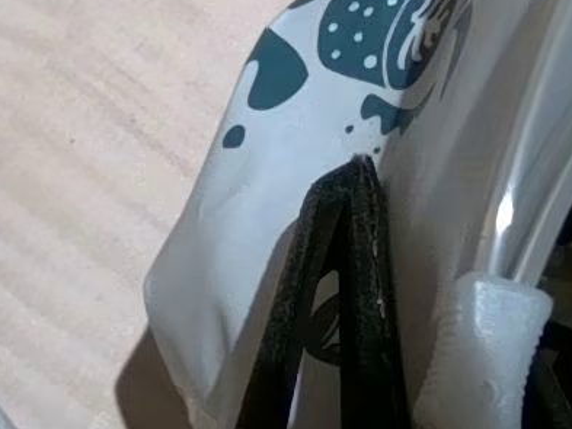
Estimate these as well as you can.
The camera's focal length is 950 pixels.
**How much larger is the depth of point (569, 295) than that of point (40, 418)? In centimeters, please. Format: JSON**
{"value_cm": 60.5}

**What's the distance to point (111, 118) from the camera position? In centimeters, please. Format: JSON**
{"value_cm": 25.1}

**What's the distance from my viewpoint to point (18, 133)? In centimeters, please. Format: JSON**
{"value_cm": 24.4}

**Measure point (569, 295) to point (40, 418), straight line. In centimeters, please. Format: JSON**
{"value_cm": 67.8}

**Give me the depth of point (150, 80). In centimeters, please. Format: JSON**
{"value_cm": 25.6}

